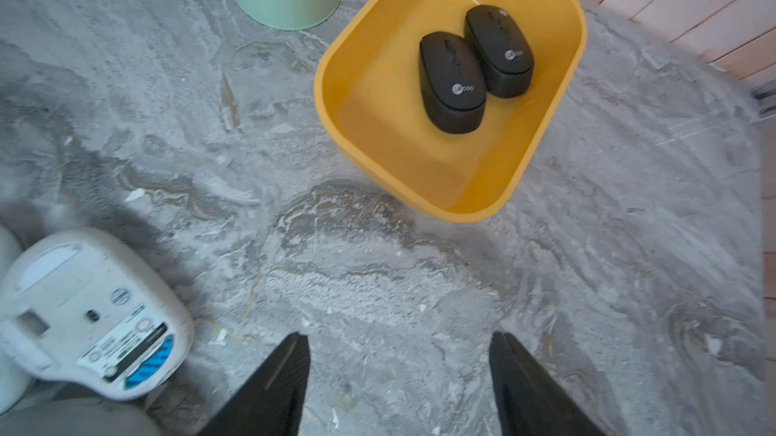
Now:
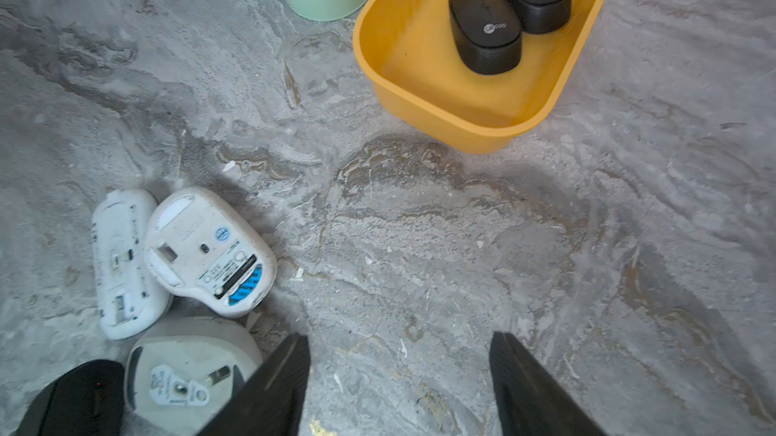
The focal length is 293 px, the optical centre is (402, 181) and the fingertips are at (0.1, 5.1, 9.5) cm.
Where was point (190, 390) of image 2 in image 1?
out of view
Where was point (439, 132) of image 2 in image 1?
[397, 195]
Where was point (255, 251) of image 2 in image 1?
[166, 318]
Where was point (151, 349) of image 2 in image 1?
out of view
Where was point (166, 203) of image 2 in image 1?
[35, 252]
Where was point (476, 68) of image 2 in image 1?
[439, 123]
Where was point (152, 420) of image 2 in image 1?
out of view
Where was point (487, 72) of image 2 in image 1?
[448, 130]
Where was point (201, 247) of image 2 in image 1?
[87, 315]
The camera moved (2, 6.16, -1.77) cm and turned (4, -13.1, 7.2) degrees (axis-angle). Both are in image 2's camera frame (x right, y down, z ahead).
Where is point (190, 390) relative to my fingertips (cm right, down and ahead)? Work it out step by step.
In image 1: out of view, so can't triangulate
Depth: about 19.1 cm
Right of the camera: about -13.8 cm
Down from the camera: about 12.8 cm
Offset = (right, down, depth) - fingertips = (-13.8, 12.8, 19.1) - (0.1, 5.1, 9.5) = (-13.9, 7.7, 9.6) cm
Would the fingertips close on that exact spot? no
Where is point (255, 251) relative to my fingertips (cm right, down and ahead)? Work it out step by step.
In image 1: (166, 318)
Lens distortion: small
With the camera's turn undone = (166, 318) rotated by (-4, 13.1, -7.2) degrees = (272, 346)
Shift in y = 346 - 251 = 95 px
Pixels from centre = 346 - 181 = 165 px
Depth = (focal length * move down - pixels from centre * move ahead) / shift = (293 * 6.16 - 165 * (-1.77)) / 95 = (1804.88 - (-292.05)) / 95 = 2096.93 / 95 = 22.1 cm
Right of the camera: about -11.1 cm
Down from the camera: about 4.9 cm
Offset = (right, down, depth) - fingertips = (-11.1, 4.9, 22.1) - (0.1, 5.1, 9.5) = (-11.2, -0.2, 12.6) cm
Would the fingertips close on that exact spot? no
